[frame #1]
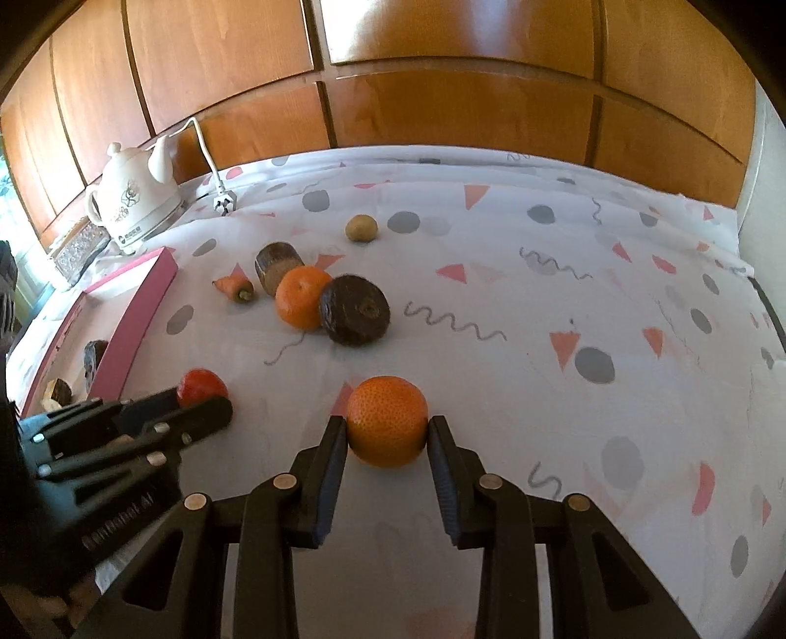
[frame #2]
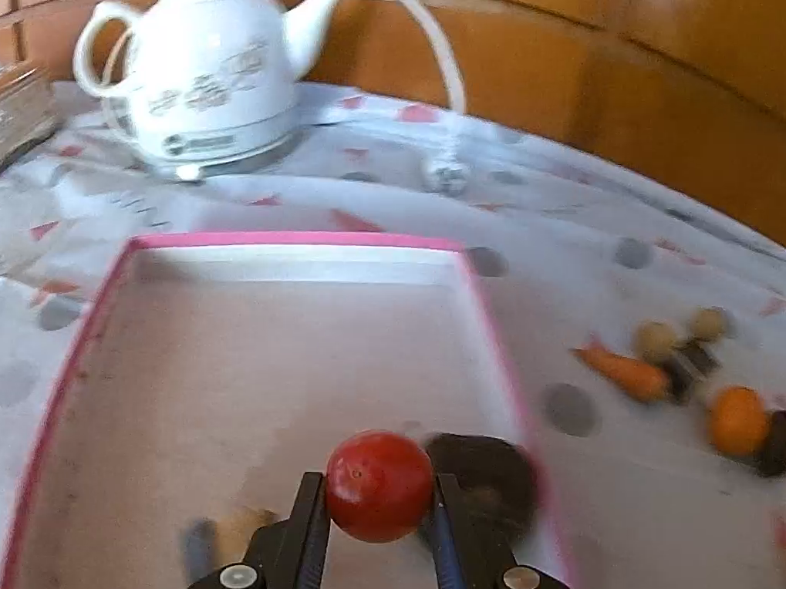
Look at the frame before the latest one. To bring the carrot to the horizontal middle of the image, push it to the right.
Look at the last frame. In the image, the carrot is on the right.
